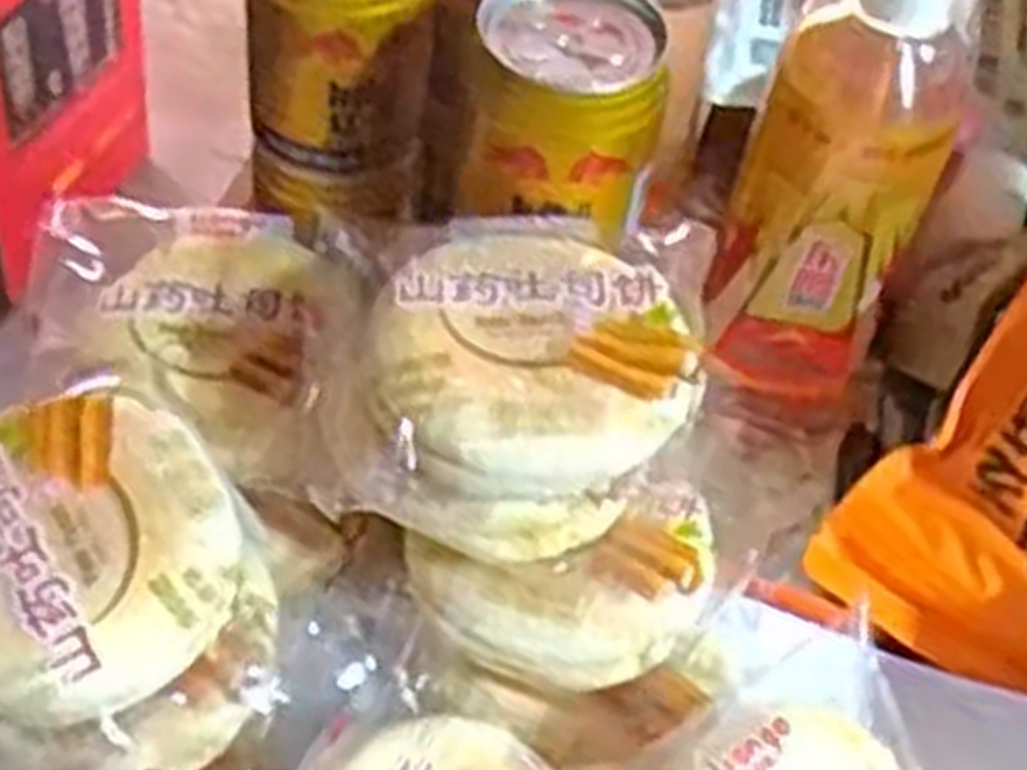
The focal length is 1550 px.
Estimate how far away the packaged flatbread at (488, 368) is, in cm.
46.3
